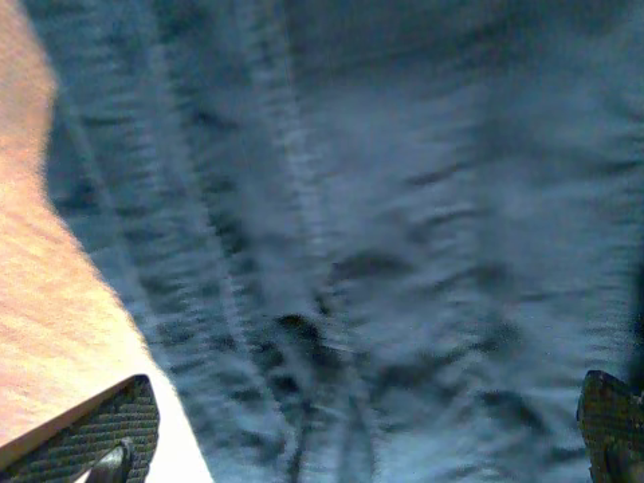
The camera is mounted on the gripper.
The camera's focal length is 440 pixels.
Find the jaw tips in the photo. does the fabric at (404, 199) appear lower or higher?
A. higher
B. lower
A
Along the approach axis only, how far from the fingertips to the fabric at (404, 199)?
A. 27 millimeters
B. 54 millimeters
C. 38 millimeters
B
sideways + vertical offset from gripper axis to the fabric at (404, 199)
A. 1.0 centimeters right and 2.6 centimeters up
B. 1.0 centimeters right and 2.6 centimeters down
A
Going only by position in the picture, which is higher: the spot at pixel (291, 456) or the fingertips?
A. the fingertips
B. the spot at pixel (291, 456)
A
